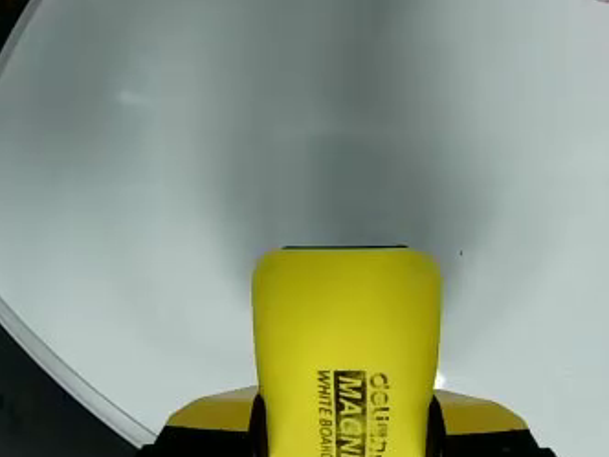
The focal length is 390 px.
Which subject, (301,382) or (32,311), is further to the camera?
(32,311)

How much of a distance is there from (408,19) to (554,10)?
79 mm

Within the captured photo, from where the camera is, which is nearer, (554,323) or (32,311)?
(554,323)

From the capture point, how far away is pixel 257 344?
3.65 inches

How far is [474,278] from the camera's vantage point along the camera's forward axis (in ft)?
0.496

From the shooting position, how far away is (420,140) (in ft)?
0.500

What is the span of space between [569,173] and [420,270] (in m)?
0.110

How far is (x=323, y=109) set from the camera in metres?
0.158

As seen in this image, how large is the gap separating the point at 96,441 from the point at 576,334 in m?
0.269

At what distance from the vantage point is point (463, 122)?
0.150 metres

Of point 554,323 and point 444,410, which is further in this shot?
point 554,323

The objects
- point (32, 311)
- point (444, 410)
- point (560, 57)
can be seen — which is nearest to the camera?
point (444, 410)

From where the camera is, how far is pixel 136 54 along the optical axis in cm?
17.0

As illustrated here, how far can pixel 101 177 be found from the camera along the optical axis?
0.572ft

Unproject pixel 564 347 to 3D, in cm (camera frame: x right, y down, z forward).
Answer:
(12.0, 5.7, 14.5)

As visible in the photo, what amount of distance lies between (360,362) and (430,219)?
8.5cm

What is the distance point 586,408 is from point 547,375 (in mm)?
37

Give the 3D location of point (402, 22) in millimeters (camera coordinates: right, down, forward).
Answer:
(42, -92, 152)

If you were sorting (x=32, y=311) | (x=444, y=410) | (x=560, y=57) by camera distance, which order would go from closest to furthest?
(x=444, y=410)
(x=560, y=57)
(x=32, y=311)

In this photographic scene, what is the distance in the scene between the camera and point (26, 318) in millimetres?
187

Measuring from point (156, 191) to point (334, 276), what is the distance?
0.113 metres

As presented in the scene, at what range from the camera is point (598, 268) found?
0.142 m

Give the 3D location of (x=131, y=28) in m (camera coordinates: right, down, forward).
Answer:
(-0.094, -0.104, 0.171)
